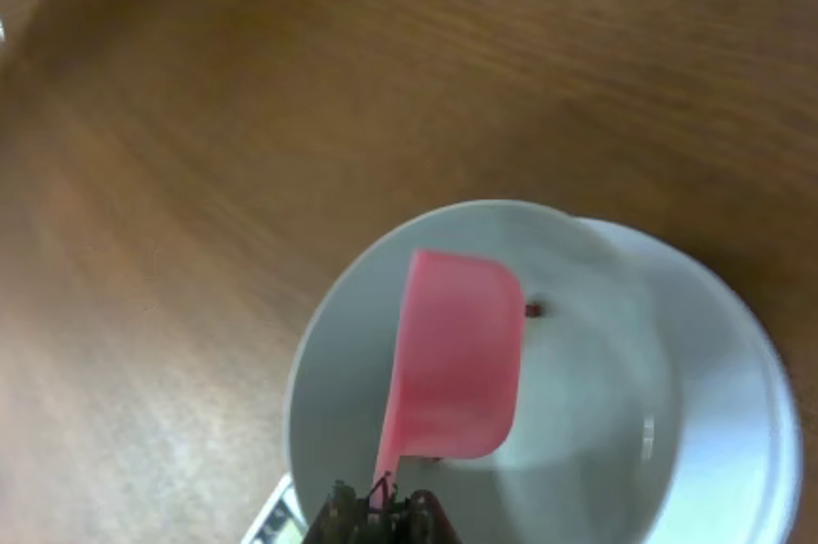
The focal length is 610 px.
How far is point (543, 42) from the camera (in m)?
0.30
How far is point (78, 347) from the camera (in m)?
0.46
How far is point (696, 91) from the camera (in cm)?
25.1
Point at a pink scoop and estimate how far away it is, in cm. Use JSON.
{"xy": [451, 401], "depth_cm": 10.9}
